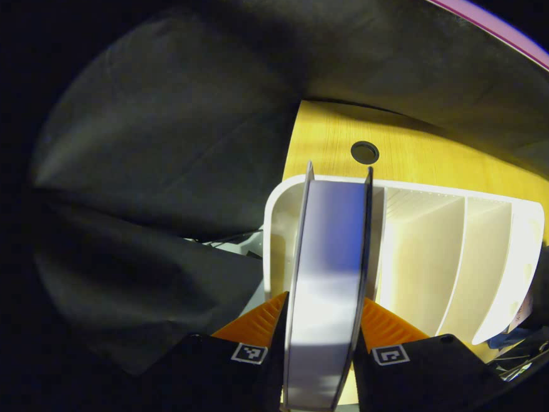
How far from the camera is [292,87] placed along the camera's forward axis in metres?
0.310

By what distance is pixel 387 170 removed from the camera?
1.134 ft

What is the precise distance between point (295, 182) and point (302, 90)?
297 millimetres

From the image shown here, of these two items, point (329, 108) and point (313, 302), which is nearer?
point (313, 302)

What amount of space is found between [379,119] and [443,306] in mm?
432

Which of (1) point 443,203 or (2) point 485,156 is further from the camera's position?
(2) point 485,156

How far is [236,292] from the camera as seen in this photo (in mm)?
784

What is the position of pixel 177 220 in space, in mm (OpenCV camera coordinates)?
(-223, 33, 418)

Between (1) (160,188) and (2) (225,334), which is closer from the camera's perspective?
(2) (225,334)

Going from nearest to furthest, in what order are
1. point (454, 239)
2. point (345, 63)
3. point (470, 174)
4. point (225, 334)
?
1. point (225, 334)
2. point (454, 239)
3. point (345, 63)
4. point (470, 174)

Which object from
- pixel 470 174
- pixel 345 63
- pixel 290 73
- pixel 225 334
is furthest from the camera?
pixel 470 174

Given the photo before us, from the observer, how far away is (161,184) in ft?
1.050

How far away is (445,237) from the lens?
0.144m

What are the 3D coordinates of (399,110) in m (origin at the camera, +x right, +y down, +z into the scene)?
(0.220, -0.210, 0.283)

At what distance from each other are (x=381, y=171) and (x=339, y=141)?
0.368ft

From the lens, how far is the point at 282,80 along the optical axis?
273 mm

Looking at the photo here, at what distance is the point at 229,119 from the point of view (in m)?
0.324

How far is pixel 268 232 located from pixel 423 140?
431 mm

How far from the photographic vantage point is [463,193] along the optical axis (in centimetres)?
11.9

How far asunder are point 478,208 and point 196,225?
56.1cm

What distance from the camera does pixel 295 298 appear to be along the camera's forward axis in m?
0.094

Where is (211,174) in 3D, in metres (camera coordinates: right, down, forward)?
(-0.136, -0.074, 0.413)

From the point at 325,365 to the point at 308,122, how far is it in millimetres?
454
